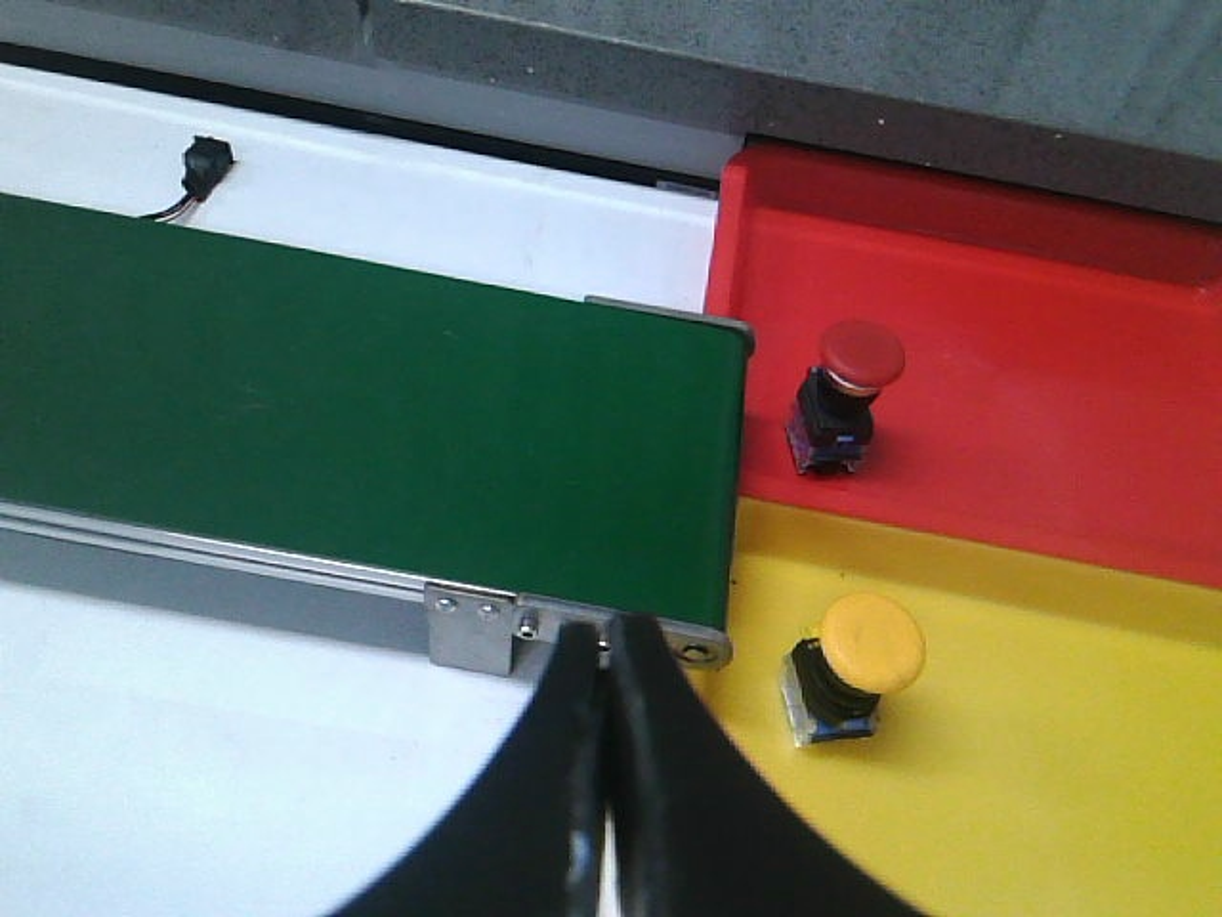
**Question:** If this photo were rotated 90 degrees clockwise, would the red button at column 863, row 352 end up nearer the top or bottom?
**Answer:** bottom

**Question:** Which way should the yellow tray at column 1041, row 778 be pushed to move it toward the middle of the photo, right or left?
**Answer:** left

